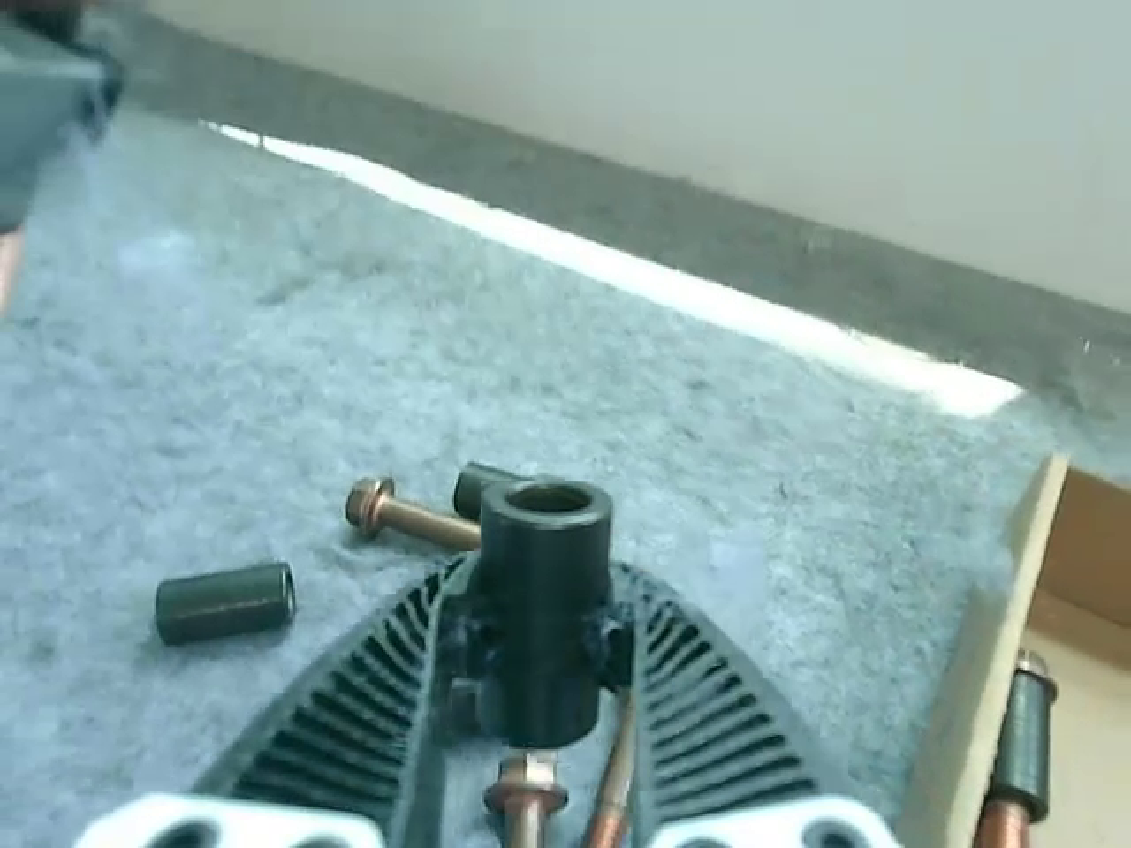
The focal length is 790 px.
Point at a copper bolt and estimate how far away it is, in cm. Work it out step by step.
Location: (527, 795)
Edge pixels: (485, 799), (566, 799)
Size in the image = 566 - 485 = 81 px
Actual size ≈ 2.0 cm
Distance from the camera = focal length · actual size / size in the image = 790 · 2.0 / 81 = 19.5 cm
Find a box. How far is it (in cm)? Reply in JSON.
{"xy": [1066, 610], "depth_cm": 25.9}
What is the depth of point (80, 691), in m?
0.21
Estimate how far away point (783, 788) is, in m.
0.08
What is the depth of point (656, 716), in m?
0.09
